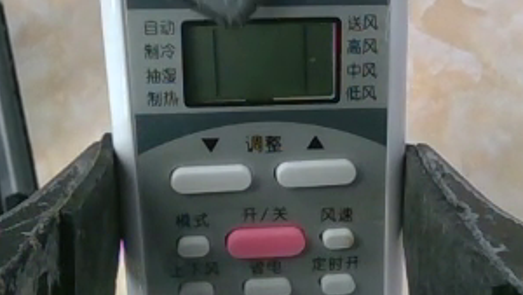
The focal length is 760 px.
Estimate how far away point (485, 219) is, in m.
0.105
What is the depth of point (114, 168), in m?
0.131
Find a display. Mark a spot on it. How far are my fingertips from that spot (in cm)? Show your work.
Where the fingertips would meet: pixel (268, 161), depth ≈ 14.9 cm
Display: pixel (264, 61), depth ≈ 12.8 cm
Forward = object depth - fingertip depth = 12.8 - 14.9 = -2.1 cm
Right of the fingertips ≈ 0.0 cm
Down from the fingertips ≈ -2.0 cm
Distance = √(forward² + right² + down²) = √((-2.1)² + 0.0² + (-2.0)²) = 2.9 cm
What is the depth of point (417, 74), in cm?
38.0
